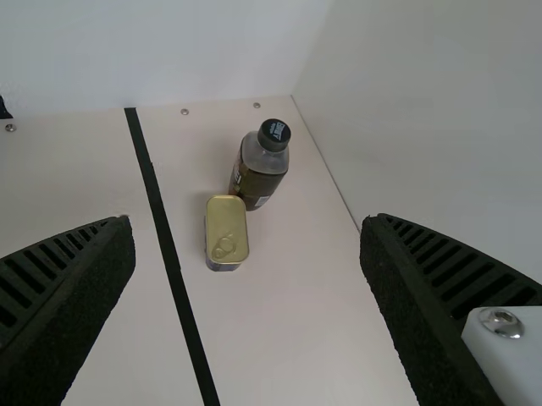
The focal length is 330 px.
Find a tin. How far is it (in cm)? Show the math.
Location: (226, 231)
Opposite edges: (206, 233), (246, 232)
Apparent span = √((246 - 206)² + (233 - 232)²) = 40 px
Actual span ≈ 5.5 cm
Distance = focal length × actual span / apparent span = 330 × 5.5 / 40 = 45.4 cm
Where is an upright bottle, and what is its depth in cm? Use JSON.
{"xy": [260, 165], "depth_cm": 42.4}
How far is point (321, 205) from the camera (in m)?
0.580
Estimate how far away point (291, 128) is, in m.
0.647
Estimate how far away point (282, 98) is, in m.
0.679
